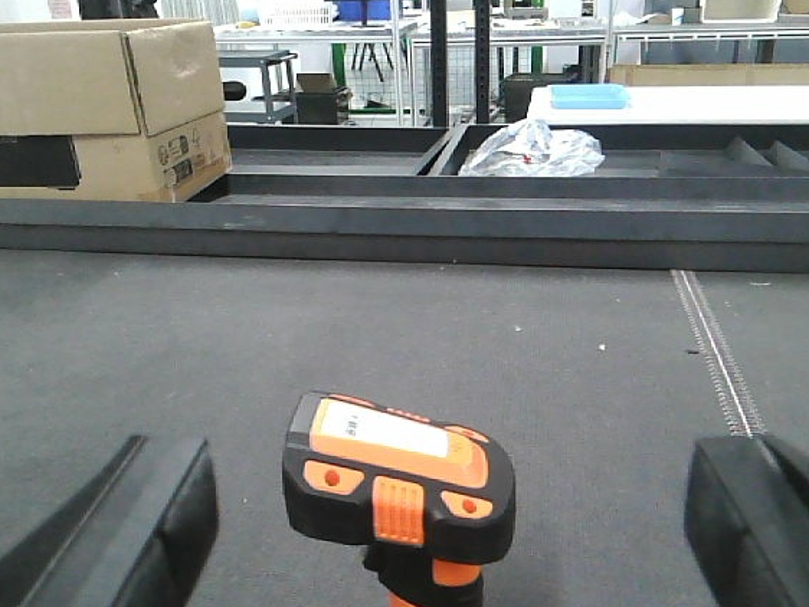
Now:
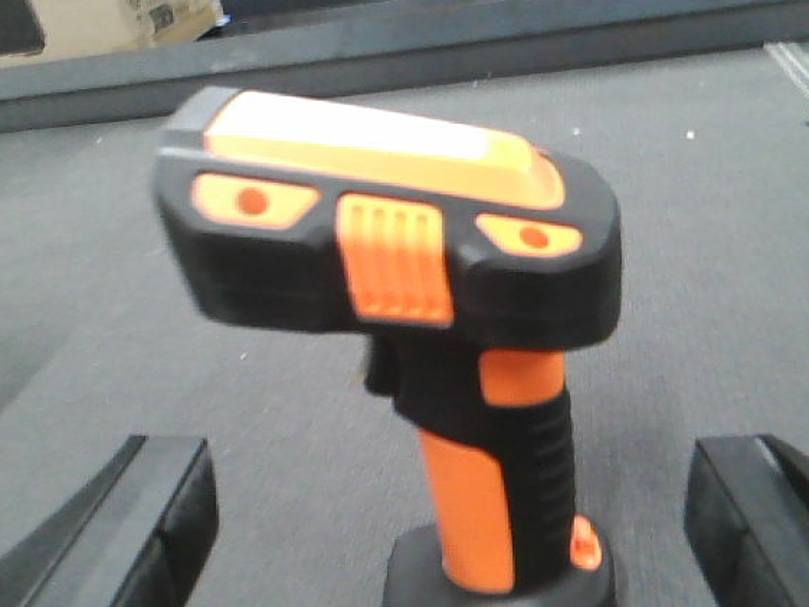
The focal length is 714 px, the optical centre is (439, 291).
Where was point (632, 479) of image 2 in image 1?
out of view
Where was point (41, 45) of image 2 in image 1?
[75, 183]
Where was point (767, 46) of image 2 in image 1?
[673, 272]
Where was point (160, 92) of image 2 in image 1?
[176, 237]
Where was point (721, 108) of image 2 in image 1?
[629, 326]
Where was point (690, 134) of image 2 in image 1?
[602, 346]
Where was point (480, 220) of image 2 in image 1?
[442, 494]
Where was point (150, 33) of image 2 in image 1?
[172, 183]
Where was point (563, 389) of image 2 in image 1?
[478, 576]
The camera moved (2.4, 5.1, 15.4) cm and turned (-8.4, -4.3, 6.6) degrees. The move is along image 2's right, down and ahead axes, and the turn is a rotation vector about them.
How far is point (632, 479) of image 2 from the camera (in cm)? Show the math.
In image 1: out of view, so can't triangulate
Depth by eye ~ 29.4 cm
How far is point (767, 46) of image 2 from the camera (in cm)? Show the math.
In image 1: (673, 272)
Lens distortion: small
Corrected for the turn = (673, 272) rotated by (8.4, 4.3, -6.6) degrees = (729, 133)
Shift in y = 133 - 46 = 87 px
Pixels from centre = 133 - 291 = -158 px
Depth = (focal length * move down - pixels from centre * move ahead) / shift = (714 * 5.1 - (-158) * 15.4) / 87 = (3641.4 - (-2433.2)) / 87 = 6074.6 / 87 = 69.8 cm
